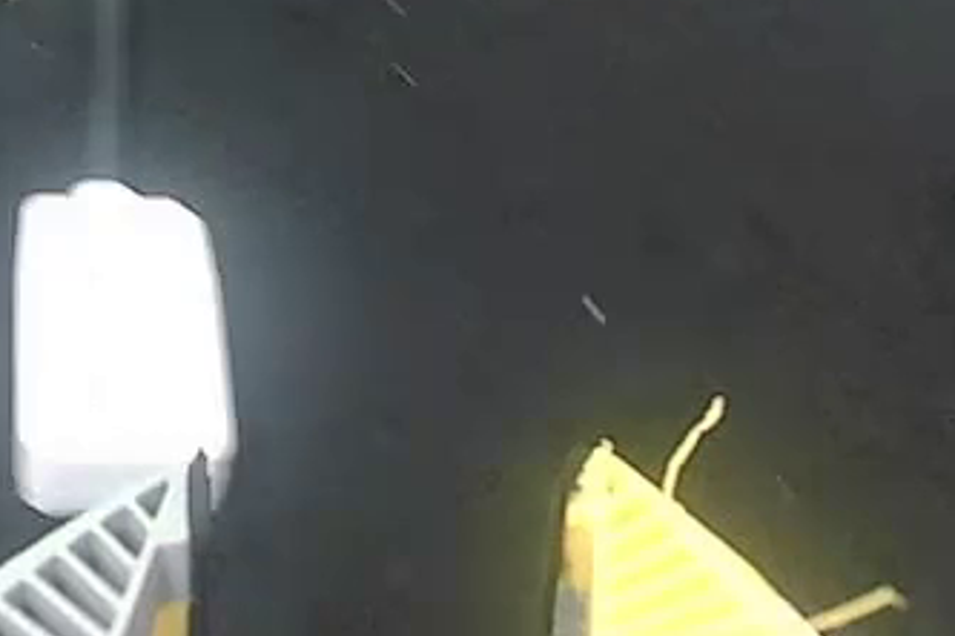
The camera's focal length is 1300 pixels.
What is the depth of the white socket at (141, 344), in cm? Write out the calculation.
Physical size: about 3.3 cm
Edge pixels: (11, 351), (226, 340)
Size in pixels = sqrt((226 - 11)^2 + (351 - 340)^2) = 215 px
Depth = focal length * physical size / size in pixels = 1300 * 3.3 / 215 = 20.0 cm
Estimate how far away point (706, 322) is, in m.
0.25
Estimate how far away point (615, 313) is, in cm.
24.9
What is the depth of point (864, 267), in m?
0.27
